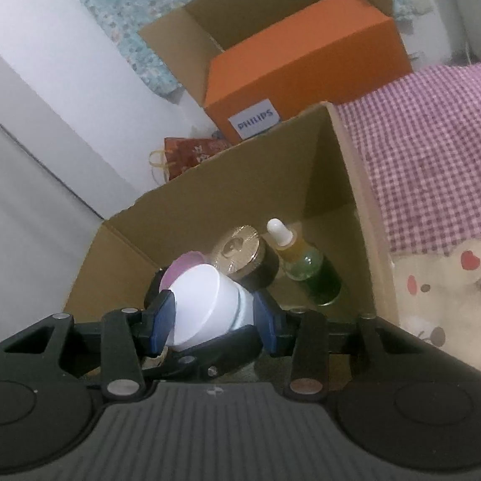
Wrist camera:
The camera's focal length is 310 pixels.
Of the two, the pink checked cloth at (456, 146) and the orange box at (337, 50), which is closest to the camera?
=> The pink checked cloth is nearer.
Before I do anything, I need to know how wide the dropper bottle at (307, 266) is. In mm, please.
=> I'd put it at 28 mm.
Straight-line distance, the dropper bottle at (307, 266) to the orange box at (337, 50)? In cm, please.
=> Straight line: 43.5 cm.
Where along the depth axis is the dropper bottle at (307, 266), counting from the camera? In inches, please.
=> Depth: 8.1 in.
